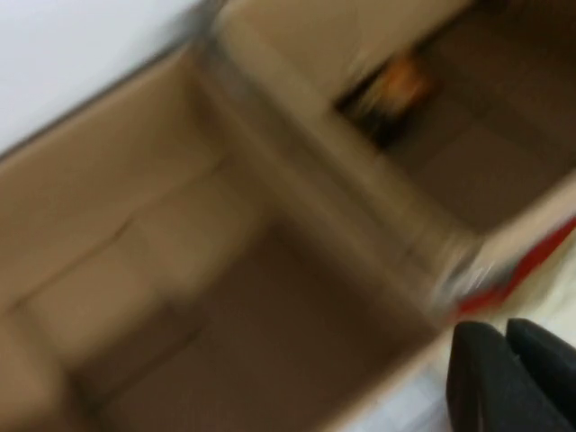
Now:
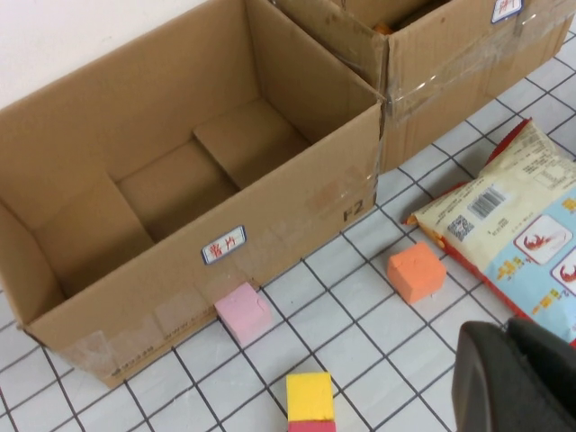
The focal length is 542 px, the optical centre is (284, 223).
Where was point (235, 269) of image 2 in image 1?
out of view
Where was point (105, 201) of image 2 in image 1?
[15, 325]
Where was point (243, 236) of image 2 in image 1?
out of view
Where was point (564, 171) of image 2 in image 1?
out of view
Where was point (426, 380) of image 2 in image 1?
out of view
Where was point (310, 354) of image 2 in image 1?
out of view
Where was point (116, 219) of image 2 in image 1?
[33, 358]
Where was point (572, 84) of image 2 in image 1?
out of view
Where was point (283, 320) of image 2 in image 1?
out of view
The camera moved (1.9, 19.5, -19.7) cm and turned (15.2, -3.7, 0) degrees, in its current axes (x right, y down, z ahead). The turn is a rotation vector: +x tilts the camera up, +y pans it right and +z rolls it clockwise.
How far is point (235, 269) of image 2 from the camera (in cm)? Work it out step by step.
Match in image 1: out of view, so can't triangulate
Estimated depth ≈ 45.5 cm
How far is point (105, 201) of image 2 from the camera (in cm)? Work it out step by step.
Match in image 1: (15, 325)
Lens distortion: small
With the camera's turn undone = (15, 325) rotated by (-15.2, 3.7, 0) degrees = (36, 480)
Shift in y = 480 − 201 = 279 px
Pixels from centre = 480 − 223 = 257 px
Depth = (focal length × move down − pixels from centre × move ahead) ÷ shift = (542 × 19.5 − 257 × (-19.7)) ÷ 279 = (10569 − (-5062.9)) ÷ 279 = 15631.9 ÷ 279 = 56.0 cm
